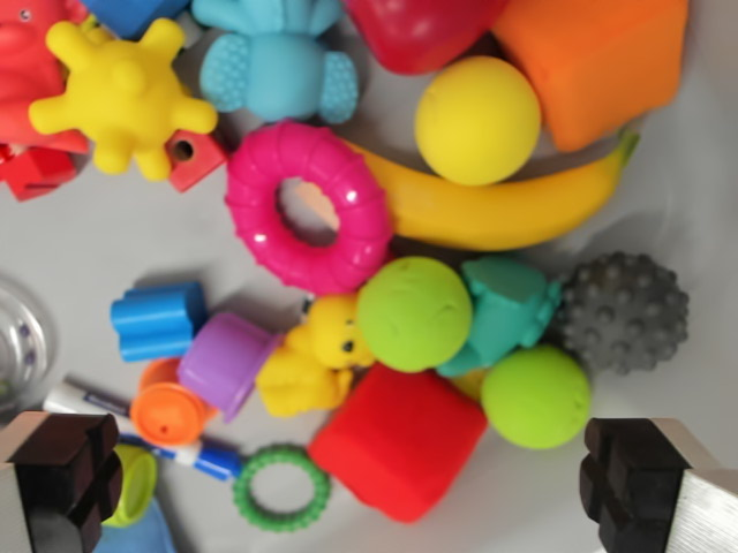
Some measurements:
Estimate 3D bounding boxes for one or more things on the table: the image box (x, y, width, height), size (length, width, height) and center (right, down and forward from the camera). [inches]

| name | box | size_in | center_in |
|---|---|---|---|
| gray spiky ball | [554, 252, 134, 121] | [2.5, 2.1, 2.6] | [5.3, 0.6, 12.8] |
| purple cup | [178, 313, 105, 110] | [1.7, 1.6, 2.3] | [-3.1, 1.6, 13.2] |
| blue marker | [44, 382, 199, 98] | [4.8, 0.7, 0.7] | [-5.4, 3.8, 14.6] |

